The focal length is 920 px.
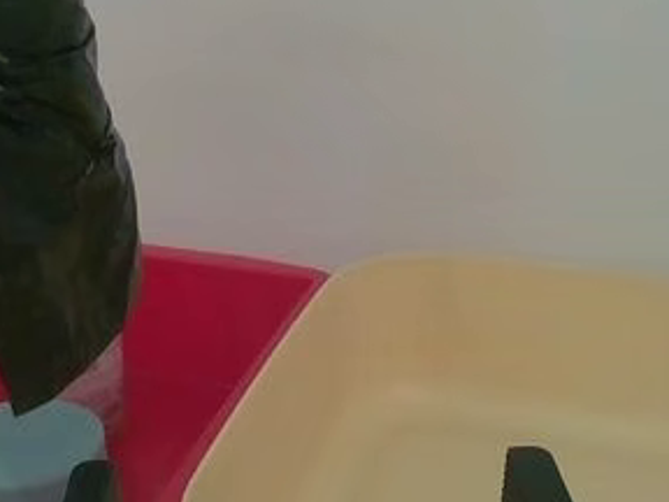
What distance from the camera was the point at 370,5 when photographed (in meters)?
0.460

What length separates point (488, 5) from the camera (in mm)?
441

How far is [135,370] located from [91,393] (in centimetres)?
7.2

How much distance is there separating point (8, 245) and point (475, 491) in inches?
10.47

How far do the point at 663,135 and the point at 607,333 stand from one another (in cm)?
9.8

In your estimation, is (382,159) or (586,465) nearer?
(586,465)

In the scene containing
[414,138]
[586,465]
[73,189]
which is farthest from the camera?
[414,138]

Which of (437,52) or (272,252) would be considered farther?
(272,252)

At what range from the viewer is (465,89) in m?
0.463

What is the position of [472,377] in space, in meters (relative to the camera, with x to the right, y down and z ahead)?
(0.067, 0.062, 0.447)

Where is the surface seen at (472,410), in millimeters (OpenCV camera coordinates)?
(66, 77, 444)

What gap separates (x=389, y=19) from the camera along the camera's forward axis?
1.514 feet

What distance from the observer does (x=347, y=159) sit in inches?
19.71

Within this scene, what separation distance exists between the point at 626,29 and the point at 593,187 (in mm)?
79

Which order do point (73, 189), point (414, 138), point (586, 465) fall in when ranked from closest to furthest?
point (73, 189), point (586, 465), point (414, 138)

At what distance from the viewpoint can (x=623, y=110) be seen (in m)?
0.443

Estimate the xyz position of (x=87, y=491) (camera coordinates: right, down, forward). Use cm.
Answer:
(-4.4, 4.3, 16.0)

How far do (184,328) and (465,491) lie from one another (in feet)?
0.516

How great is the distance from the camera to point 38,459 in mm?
270

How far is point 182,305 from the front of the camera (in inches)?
17.66

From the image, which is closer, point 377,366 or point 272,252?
point 377,366

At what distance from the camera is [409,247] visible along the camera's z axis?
0.511 m

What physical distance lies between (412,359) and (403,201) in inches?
3.82
